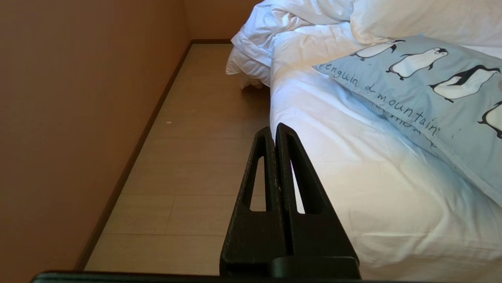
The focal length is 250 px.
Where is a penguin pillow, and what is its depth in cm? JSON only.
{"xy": [424, 79], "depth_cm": 54.3}
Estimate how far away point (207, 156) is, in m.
1.409
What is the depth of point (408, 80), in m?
0.562
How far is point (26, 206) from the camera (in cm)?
74.5
